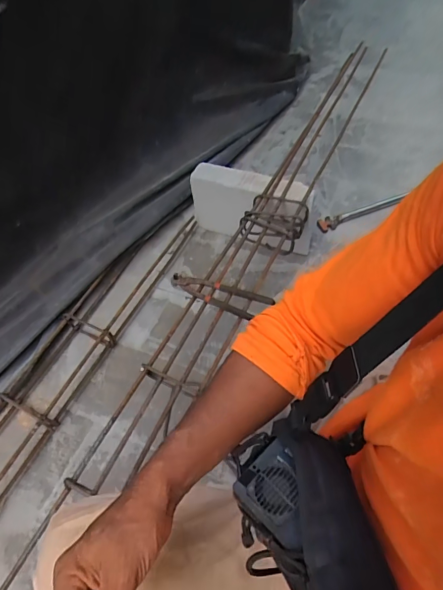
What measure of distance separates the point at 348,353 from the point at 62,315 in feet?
2.745

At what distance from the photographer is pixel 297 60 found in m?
1.651

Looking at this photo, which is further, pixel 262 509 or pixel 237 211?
pixel 237 211

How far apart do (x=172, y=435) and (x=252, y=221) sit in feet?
2.143

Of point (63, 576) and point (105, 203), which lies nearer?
point (63, 576)

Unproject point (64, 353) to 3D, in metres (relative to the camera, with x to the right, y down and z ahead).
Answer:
(-0.404, 0.151, 1.006)

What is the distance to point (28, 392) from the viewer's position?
0.944 metres

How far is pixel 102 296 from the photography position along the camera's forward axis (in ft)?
3.560

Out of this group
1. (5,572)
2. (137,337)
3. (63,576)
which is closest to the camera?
(63,576)

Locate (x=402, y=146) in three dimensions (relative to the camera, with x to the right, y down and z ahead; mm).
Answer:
(652, -534, 1412)

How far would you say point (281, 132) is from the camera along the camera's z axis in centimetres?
149.6

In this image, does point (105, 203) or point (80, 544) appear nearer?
point (80, 544)

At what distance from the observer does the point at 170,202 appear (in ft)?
3.932

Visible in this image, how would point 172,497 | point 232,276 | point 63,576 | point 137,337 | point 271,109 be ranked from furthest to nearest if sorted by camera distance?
1. point 271,109
2. point 232,276
3. point 137,337
4. point 172,497
5. point 63,576

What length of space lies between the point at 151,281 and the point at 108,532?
822 mm

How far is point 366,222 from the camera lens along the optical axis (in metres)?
1.176

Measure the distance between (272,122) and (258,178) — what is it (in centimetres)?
57.8

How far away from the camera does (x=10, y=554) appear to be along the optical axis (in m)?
0.755

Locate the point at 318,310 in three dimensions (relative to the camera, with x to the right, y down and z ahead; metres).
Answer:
(0.102, 0.017, 0.413)

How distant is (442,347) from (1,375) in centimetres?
98.1

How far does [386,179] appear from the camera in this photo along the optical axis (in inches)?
51.57

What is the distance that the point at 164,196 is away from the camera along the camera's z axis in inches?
47.24

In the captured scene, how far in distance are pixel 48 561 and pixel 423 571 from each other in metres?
0.418
